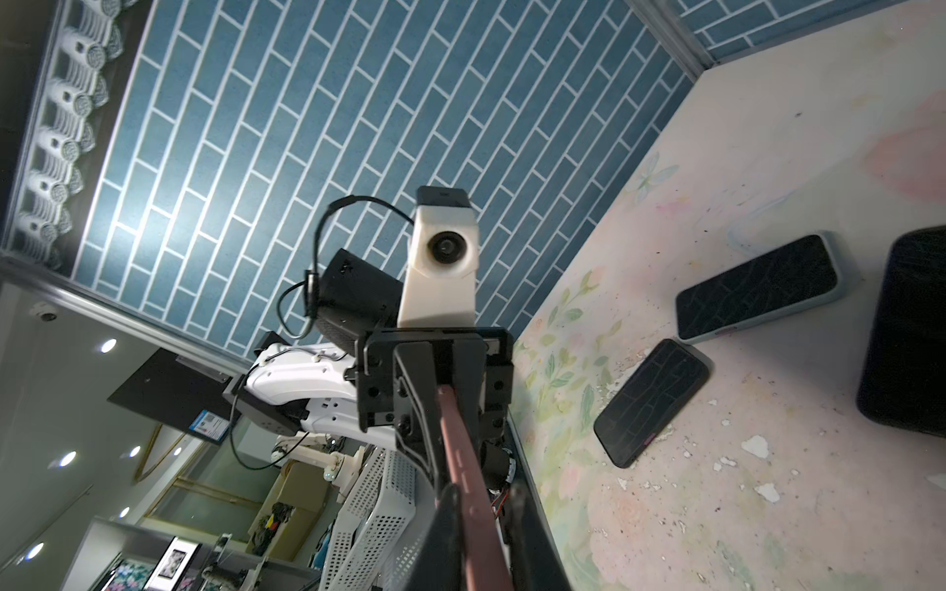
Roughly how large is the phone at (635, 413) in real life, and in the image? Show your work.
Real size ≈ 15.0 cm
Edge pixels: (604, 449), (690, 353)
Apparent size = sqrt((690 - 604)^2 + (449 - 353)^2) = 129 px
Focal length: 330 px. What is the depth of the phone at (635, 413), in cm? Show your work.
Depth = focal length * real size / apparent size = 330 * 15.0 / 129 = 38.4 cm
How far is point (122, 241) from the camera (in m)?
0.630
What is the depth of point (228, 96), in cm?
57.7
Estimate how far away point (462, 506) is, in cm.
9.5
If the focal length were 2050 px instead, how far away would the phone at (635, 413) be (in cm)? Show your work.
Depth = focal length * real size / apparent size = 2050 * 15.0 / 129 = 238.4 cm
